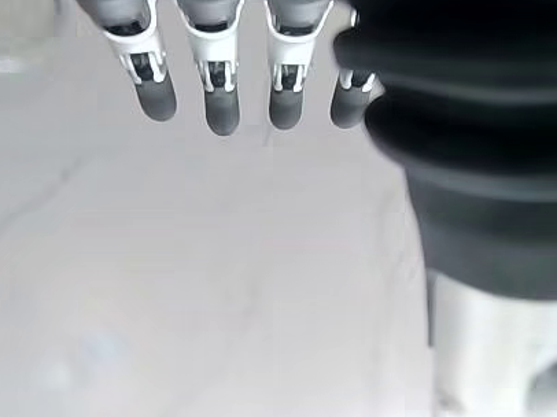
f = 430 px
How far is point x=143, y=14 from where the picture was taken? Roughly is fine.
about 10 centimetres
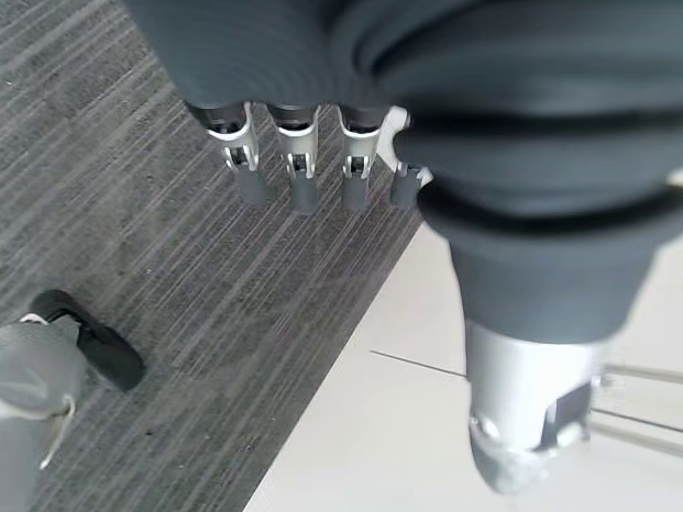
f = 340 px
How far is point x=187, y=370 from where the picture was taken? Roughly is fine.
about 61 centimetres
